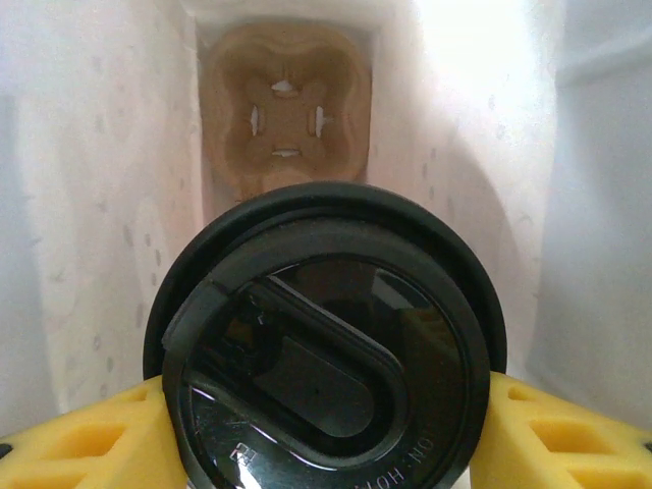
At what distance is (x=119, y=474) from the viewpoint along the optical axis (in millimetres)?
62

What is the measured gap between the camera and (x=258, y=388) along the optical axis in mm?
86

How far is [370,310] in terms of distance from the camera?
0.281 feet

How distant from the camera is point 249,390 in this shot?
0.281 ft

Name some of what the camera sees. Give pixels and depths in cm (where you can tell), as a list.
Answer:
- takeout coffee (326,346): 8.5 cm
- cardboard carrier (285,112)
- paper bag (102,204)

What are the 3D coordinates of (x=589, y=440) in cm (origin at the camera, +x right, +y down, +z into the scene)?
(4.7, 3.4, 7.0)

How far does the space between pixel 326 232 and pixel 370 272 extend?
0.49 inches

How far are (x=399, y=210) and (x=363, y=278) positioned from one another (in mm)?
19

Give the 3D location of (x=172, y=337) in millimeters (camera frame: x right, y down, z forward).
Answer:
(-32, 18, 83)

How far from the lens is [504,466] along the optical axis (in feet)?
0.245

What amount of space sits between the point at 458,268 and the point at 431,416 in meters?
0.034

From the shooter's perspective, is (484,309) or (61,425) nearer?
(61,425)

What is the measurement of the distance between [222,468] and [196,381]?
2.0 centimetres

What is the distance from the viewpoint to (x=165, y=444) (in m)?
0.081

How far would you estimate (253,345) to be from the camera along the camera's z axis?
85 mm

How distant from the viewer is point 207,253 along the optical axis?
9.3 centimetres
